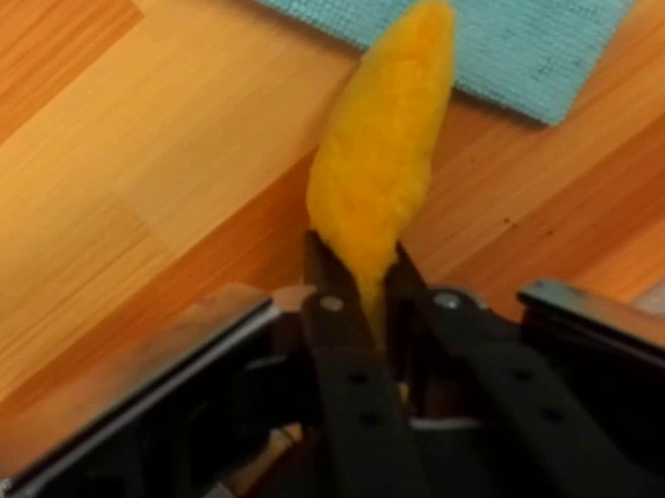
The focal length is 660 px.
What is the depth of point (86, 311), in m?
0.21
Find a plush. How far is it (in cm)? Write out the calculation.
Location: (383, 139)
Endpoints: (319, 141), (431, 176)
Span in the image = sqrt((431 - 319)**2 + (176 - 141)**2) = 117 px
Real span ~ 2.9 cm
Distance = focal length * real span / span in the image = 660 * 2.9 / 117 = 16.4 cm
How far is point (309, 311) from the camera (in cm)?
12.6
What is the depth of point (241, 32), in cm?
18.4
